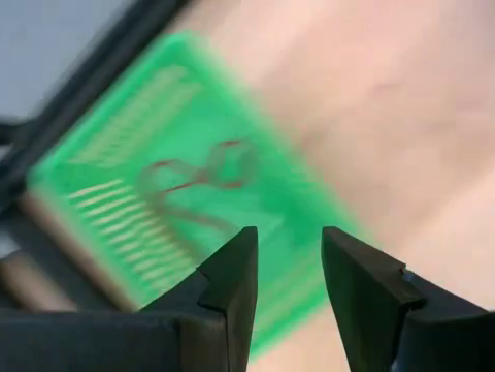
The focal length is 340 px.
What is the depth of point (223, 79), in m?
0.217
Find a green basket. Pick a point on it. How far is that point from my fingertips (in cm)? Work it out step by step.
Where the fingertips would meet: at (291, 247), depth ~ 11.0 cm
Green basket: at (171, 171), depth ~ 22.4 cm
Forward = object depth - fingertip depth = 22.4 - 11.0 = 11.4 cm
Right of the fingertips ~ -7.0 cm
Down from the fingertips ~ -3.1 cm
Total distance = sqrt(forward**2 + right**2 + down**2) = sqrt(11.4**2 + (-7.0)**2 + (-3.1)**2) = 13.7 cm
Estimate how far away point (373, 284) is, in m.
0.069
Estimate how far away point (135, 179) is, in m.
0.226
